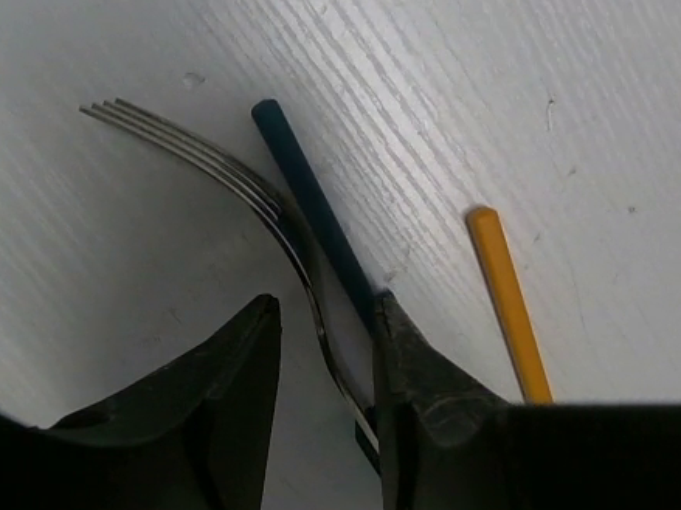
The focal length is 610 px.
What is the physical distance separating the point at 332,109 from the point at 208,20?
0.035 meters

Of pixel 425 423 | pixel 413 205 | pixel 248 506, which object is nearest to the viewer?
pixel 425 423

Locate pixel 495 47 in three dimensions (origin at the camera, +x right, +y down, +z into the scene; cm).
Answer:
(3.8, -5.1, 14.6)

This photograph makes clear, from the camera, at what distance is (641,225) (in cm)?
16.0

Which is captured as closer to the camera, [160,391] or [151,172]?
[160,391]

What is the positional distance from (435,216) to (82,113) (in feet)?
0.289

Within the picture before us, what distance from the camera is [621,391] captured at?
0.170 meters

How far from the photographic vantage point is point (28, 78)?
0.138 meters

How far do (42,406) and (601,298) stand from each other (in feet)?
0.488

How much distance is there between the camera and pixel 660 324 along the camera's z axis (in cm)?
16.7

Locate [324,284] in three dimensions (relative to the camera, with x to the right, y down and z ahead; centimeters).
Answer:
(-0.4, 0.7, 15.6)

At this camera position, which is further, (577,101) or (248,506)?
(577,101)

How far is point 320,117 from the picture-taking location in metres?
0.146

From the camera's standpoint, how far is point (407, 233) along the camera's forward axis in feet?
0.507

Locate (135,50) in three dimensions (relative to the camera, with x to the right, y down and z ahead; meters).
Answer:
(-0.047, -0.047, 0.139)

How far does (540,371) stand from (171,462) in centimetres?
12.4

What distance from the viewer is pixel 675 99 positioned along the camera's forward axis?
0.153 meters

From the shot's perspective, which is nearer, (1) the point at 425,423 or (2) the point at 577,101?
(1) the point at 425,423

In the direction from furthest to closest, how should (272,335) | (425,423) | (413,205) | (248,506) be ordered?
1. (413,205)
2. (272,335)
3. (248,506)
4. (425,423)

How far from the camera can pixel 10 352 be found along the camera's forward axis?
152mm

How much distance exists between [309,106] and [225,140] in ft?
0.071

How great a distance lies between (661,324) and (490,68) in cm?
8.5

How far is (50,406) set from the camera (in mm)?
156
